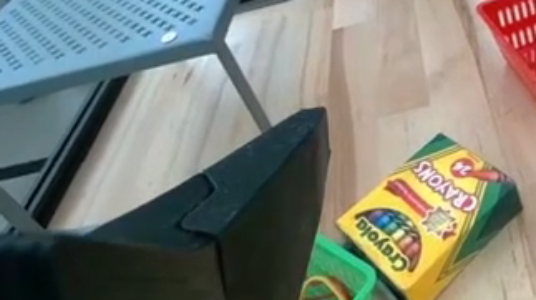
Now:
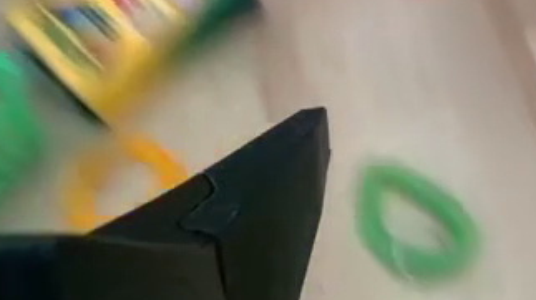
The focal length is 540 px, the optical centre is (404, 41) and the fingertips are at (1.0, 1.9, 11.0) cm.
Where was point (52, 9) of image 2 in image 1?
[367, 215]
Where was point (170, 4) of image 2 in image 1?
[452, 206]
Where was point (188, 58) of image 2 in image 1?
[470, 252]
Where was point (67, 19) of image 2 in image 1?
[379, 223]
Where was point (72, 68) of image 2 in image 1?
[386, 262]
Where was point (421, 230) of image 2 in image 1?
out of view
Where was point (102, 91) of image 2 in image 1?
[414, 284]
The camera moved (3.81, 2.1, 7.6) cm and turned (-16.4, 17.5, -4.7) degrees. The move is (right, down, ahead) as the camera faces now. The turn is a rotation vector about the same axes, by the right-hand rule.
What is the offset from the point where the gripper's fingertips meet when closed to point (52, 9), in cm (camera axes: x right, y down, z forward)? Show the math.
In image 1: (367, 215)
Lens distortion: small
Corrected for the turn = (367, 215) rotated by (16.4, -17.5, 4.7) degrees = (189, 50)
Shift in x = 189 − 52 = 137 px
Pixels from centre = 189 − 404 = -215 px
Depth = (focal length × move right − pixels from centre × move ahead) ÷ shift = (540 × 3.81 − (-215) × 7.6) ÷ 137 = (2057.4 − (-1634)) ÷ 137 = 3691.4 ÷ 137 = 26.9 cm
Right of the camera ≈ -17.8 cm
Down from the camera ≈ -1.6 cm
From the fingertips = (right, down, depth) − fingertips = (-17.8, -1.6, 26.9) − (1.0, 1.9, 11.0) = (-18.8, -3.5, 15.9) cm
Is that point where the fingertips would close? no
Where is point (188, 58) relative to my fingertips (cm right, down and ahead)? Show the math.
In image 1: (470, 252)
Lens distortion: small
Corrected for the turn = (470, 252) rotated by (16.4, -17.5, 4.7) degrees = (293, 86)
Shift in x = 293 − 188 = 105 px
Pixels from centre = 293 − 404 = -111 px
Depth = (focal length × move right − pixels from centre × move ahead) ÷ shift = (540 × 3.81 − (-111) × 7.6) ÷ 105 = (2057.4 − (-843.6)) ÷ 105 = 2901 ÷ 105 = 27.6 cm
Right of the camera = (x − centre x) × depth ÷ focal length = (188 − 404) × 27.6 ÷ 540 = -11.0 cm
Down from the camera = (y − centre y) × depth ÷ focal length = (58 − 41) × 27.6 ÷ 540 = 0.9 cm
From the fingertips = (right, down, depth) − fingertips = (-11.0, 0.9, 27.6) − (1.0, 1.9, 11.0) = (-12.0, -1.0, 16.6) cm
Is that point where the fingertips would close? no
